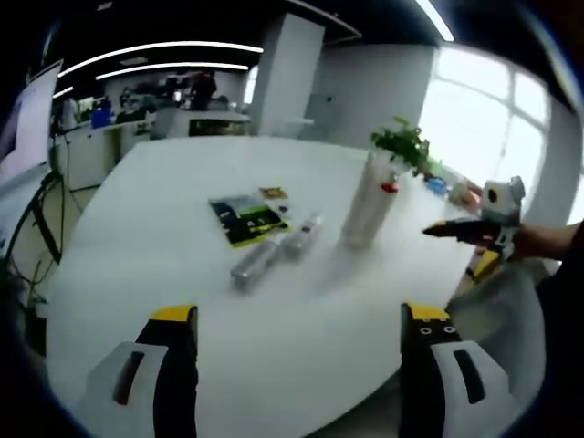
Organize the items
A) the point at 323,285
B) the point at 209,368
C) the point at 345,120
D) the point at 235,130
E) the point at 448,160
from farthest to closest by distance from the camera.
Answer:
the point at 235,130, the point at 345,120, the point at 448,160, the point at 323,285, the point at 209,368

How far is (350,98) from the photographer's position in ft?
9.01

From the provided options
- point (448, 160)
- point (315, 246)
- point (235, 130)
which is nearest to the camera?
point (315, 246)

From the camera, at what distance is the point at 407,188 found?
0.86 metres

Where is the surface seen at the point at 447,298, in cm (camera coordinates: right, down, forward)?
(29.8, 15.9, 27.2)

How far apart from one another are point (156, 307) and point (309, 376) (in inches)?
7.80

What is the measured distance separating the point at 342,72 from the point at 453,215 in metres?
3.30

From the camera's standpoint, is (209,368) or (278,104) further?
(278,104)

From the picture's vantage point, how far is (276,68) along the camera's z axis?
88.52 inches

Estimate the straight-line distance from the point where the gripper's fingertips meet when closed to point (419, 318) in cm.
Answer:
8.2

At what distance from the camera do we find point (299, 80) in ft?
8.32

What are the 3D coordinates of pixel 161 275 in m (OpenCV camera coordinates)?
(-0.191, 0.080, 0.217)

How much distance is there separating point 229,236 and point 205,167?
0.35m

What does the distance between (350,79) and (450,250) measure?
132.04 inches

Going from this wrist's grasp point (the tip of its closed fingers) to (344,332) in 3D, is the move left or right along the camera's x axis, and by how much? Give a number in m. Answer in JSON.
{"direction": "right", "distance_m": 0.063}

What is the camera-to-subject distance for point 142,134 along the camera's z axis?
1657 millimetres

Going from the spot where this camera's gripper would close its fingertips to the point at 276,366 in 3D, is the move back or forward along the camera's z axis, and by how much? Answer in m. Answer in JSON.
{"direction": "forward", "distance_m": 0.036}

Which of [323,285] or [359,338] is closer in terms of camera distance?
[359,338]

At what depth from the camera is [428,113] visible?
1807mm

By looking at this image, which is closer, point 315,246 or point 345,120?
point 315,246

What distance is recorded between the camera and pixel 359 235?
355 mm

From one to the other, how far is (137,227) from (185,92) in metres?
5.15

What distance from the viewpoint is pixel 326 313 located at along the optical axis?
0.23 meters

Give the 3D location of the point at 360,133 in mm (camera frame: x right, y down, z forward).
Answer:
(1028, -1349, 2779)

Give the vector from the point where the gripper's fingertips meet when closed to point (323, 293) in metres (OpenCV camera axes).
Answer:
(0.041, 0.057, 0.136)

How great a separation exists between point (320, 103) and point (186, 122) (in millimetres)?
2575

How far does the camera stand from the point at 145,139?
1.67 m
